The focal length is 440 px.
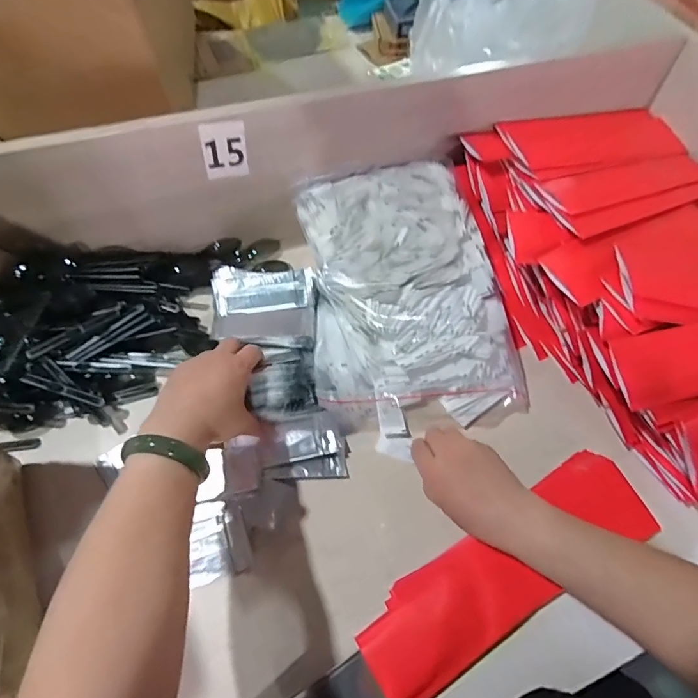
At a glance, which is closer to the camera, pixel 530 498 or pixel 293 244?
pixel 530 498

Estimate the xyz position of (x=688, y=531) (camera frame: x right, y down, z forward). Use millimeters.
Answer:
(369, 197, 479)

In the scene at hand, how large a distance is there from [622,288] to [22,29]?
773mm

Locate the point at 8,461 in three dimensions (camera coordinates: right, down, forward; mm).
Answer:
(-348, 115, 447)

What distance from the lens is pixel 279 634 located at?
16.53 inches

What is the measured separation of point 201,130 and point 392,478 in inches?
17.18

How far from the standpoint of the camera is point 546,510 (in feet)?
1.28

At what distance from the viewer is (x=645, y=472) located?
50.0 cm

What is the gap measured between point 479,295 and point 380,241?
139 mm

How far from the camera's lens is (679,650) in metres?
0.32

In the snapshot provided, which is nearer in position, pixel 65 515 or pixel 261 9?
pixel 65 515

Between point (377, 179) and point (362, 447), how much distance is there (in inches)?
13.90

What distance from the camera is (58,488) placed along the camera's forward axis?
0.47 m

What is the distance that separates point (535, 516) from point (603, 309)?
0.800ft

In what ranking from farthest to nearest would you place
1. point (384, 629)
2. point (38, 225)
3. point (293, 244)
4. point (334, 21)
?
point (334, 21) → point (293, 244) → point (38, 225) → point (384, 629)

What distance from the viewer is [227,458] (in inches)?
18.38

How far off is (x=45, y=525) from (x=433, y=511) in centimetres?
39.3

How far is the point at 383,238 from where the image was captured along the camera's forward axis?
53.5 centimetres

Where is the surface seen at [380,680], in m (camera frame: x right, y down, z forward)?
(0.028, 0.285, 0.383)

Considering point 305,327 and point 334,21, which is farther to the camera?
point 334,21

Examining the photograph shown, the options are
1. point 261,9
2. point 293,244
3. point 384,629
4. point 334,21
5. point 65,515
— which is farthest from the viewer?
point 261,9

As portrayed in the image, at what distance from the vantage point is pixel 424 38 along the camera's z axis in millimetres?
665

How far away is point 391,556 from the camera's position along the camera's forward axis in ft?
1.48
